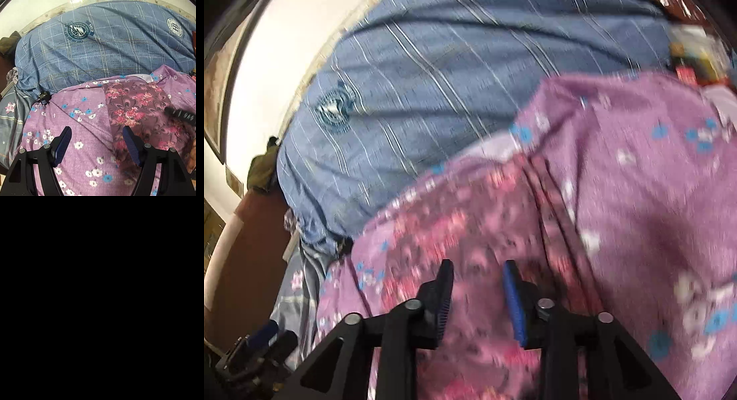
distance from the bulky blue checked quilt at column 95, row 53 to the small mauve garment at column 138, row 108 is roughly 31.2 cm
The direct distance between pixel column 143, row 38 and the purple bedsheet at column 80, row 120 works out to 45.9 cm.
Compared with the purple bedsheet at column 80, row 120, the bulky blue checked quilt at column 95, row 53 is farther from the lens by 9.6 cm.
Measured from the camera, the small mauve garment at column 138, row 108 is 25.4 cm away.
The distance from the camera to pixel column 138, row 42 is 35.5 cm.
In this image, the depth of pixel column 53, row 40 is roughly 38.4 cm.
In this image, the depth of pixel column 101, row 80 is roughly 43.0 cm.
